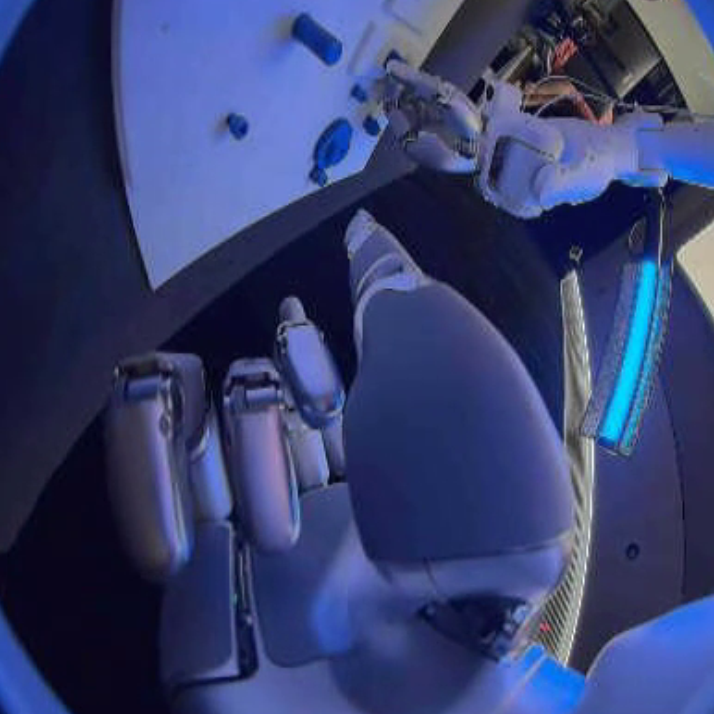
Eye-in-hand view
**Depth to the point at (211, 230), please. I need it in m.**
Approximately 0.217 m

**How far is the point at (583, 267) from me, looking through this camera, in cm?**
Approximately 190.5 cm

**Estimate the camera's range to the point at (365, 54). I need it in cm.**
Approximately 17.3 cm

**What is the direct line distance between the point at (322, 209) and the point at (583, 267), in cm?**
Approximately 292.0 cm

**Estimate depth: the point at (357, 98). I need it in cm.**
Approximately 22.4 cm

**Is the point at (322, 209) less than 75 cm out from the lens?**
Yep

